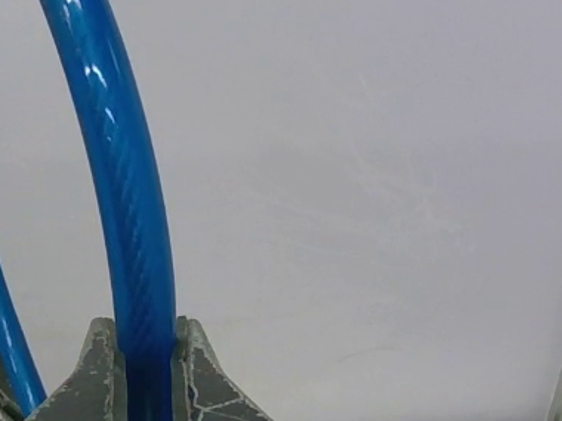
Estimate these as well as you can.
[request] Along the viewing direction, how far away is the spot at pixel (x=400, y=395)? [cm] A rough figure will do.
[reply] 84 cm.
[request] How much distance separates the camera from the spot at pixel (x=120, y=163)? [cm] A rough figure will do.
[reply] 11 cm.
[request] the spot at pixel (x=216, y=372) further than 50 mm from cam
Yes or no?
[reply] Yes.
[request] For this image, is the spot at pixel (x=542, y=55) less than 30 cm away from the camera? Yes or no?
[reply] No.
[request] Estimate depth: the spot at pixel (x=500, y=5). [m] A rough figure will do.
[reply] 0.70 m.
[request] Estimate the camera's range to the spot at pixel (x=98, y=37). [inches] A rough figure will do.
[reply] 4 in.
